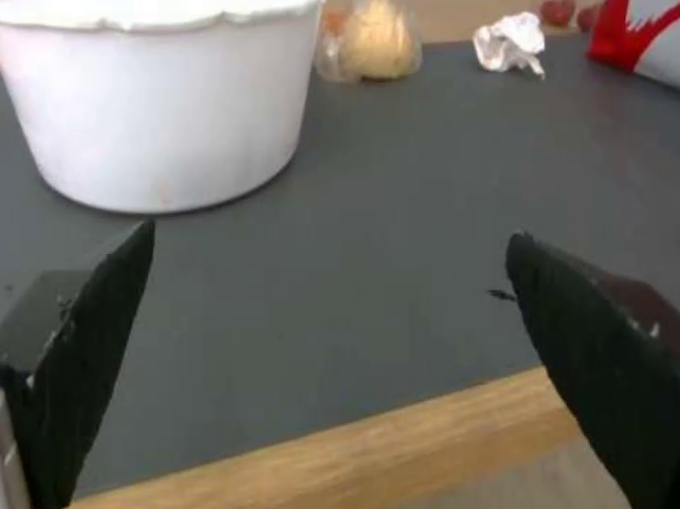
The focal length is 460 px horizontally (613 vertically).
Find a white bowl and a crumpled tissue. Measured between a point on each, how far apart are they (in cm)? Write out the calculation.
White bowl: pixel (151, 65), depth ≈ 22.5 cm
Crumpled tissue: pixel (511, 43), depth ≈ 47.3 cm
Difference across the image ≈ 30.8 cm
Depth difference = 47.3 − 22.5 = 24.8 cm
Distance = √(difference across the image² + depth difference²) = √(30.8² + 24.8²) = 39.5 cm
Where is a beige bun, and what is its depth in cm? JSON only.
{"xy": [375, 34], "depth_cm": 44.1}
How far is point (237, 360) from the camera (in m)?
0.203
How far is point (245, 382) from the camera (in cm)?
19.5
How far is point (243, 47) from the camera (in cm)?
23.8
